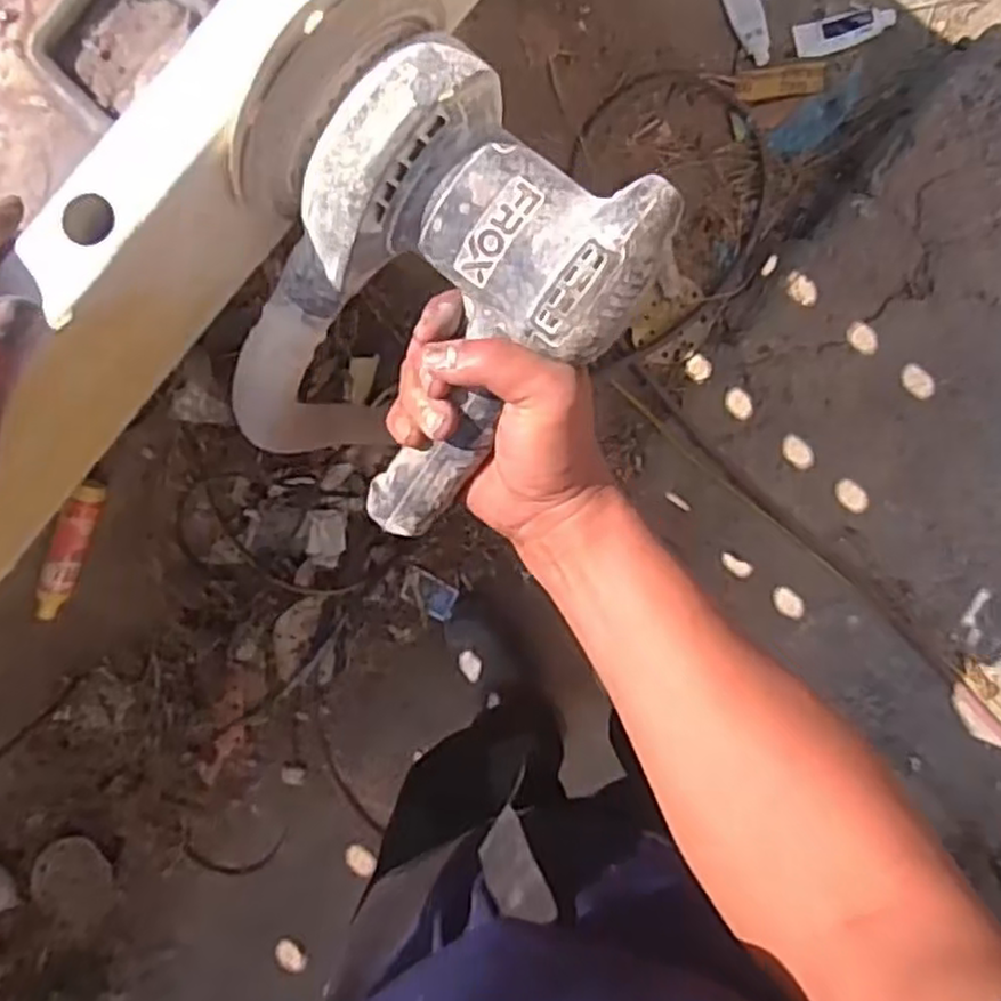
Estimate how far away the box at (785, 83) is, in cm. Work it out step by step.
Opposite edges: (733, 90), (826, 74)
Actual span ≈ 14.8 cm
Apparent span = √((826 - 733)² + (90 - 74)²) = 94 px
Focal length ≈ 840 px
Distance = focal length × actual span / apparent span = 840 × 14.8 / 94 = 132.3 cm
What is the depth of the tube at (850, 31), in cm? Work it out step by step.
Opposite edges: (794, 46), (897, 17)
Actual span ≈ 17.0 cm
Apparent span = √((897 - 794)² + (46 - 17)²) = 107 px
Distance = focal length × actual span / apparent span = 840 × 17.0 / 107 = 133.5 cm
